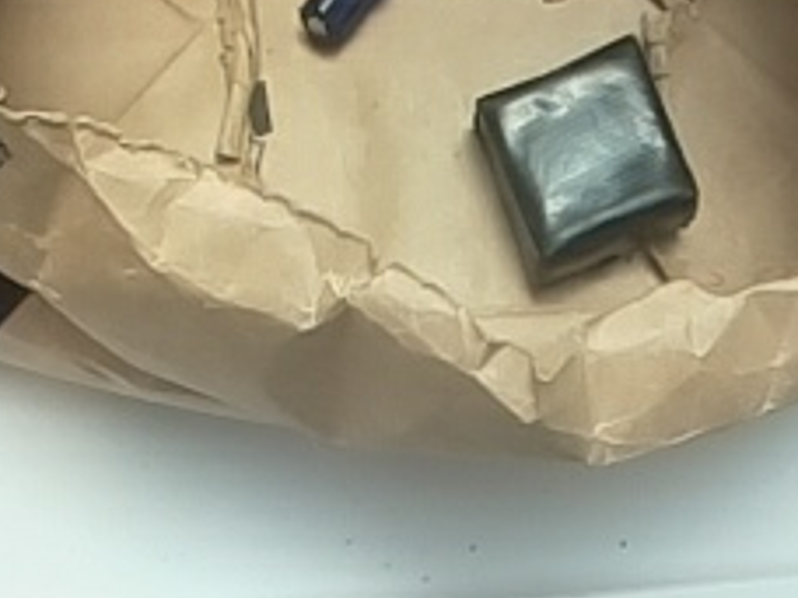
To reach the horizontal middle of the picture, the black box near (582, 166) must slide left.
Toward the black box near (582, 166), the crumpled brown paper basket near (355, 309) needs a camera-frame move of 62 mm to the right, 43 mm up and 99 mm forward.
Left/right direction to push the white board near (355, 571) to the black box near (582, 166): right.
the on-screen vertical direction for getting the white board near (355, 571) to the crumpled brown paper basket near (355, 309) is up
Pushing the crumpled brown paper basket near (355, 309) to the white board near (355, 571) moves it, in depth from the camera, farther
